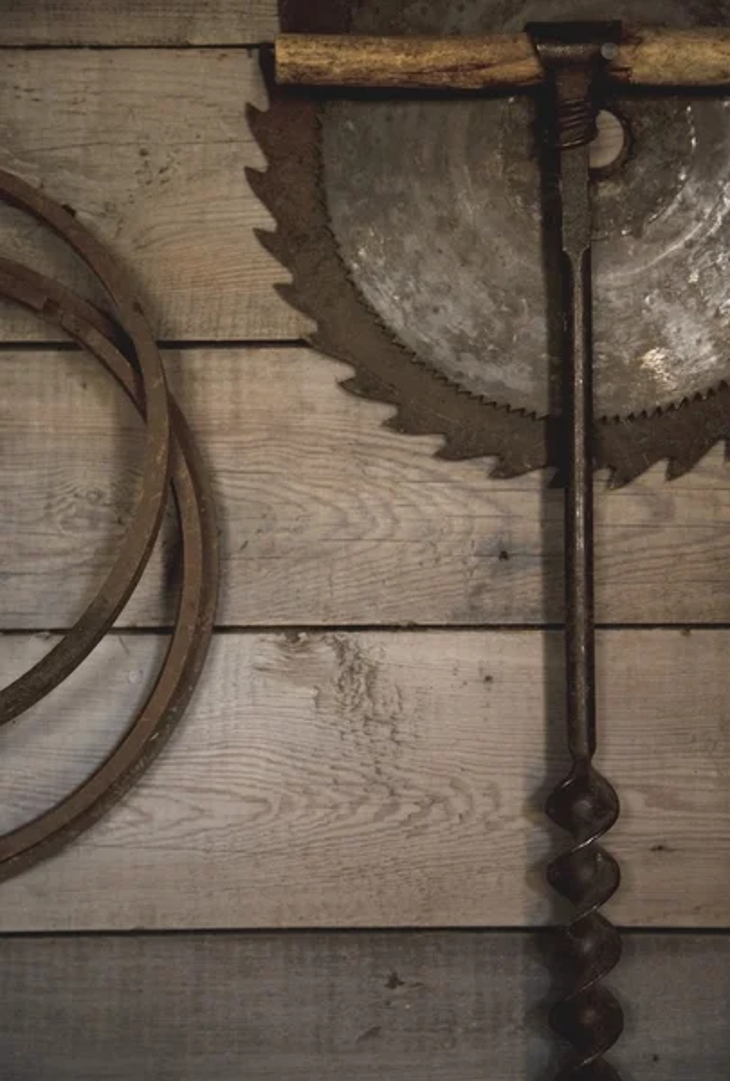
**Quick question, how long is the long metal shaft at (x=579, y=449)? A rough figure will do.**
Measured end to end, the long metal shaft at (x=579, y=449) is approximately 12 inches.

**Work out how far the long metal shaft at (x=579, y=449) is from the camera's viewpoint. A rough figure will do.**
The long metal shaft at (x=579, y=449) has a depth from the camera of 39 inches.

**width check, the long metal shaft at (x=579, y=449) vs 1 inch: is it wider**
No.

